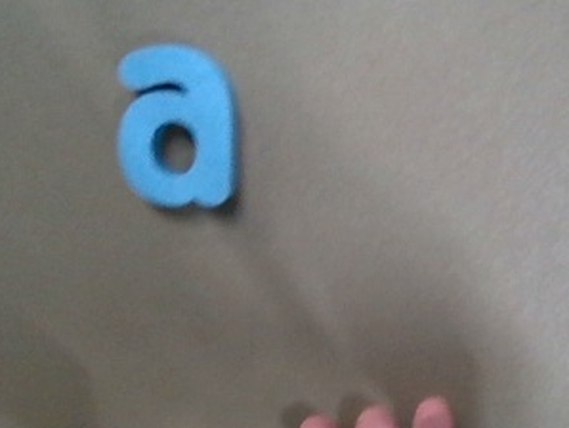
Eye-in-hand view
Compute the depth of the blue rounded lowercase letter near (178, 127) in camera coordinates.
16.5 centimeters

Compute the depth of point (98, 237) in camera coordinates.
17.2 centimeters

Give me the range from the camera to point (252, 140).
16.6 centimeters

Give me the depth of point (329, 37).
16.1 centimeters

